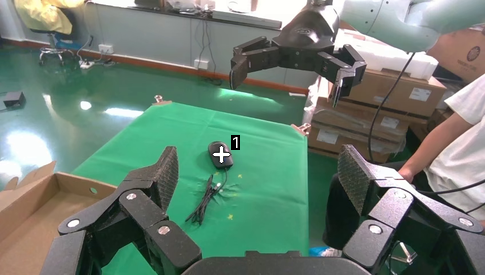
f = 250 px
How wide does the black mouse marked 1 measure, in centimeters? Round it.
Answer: 6 cm
